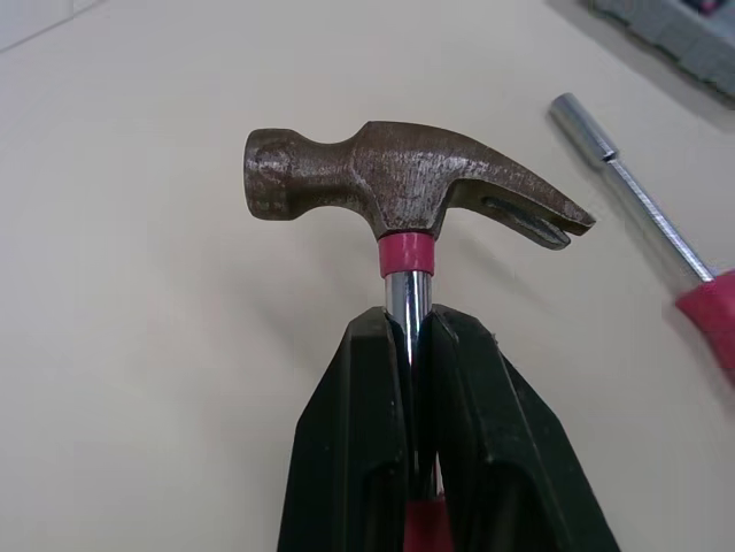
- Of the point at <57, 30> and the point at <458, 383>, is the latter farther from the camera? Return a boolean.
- False
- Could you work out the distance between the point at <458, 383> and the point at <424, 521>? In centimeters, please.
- 3 cm
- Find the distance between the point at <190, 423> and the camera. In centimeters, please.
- 14 cm
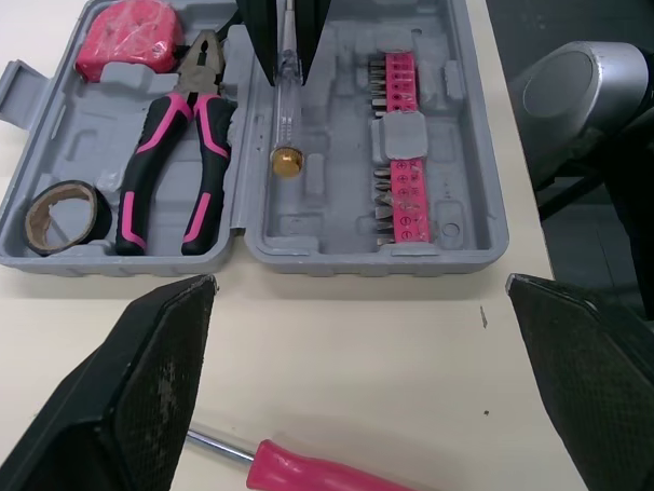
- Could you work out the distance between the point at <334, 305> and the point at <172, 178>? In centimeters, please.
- 11 cm
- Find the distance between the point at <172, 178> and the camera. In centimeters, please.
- 22 cm
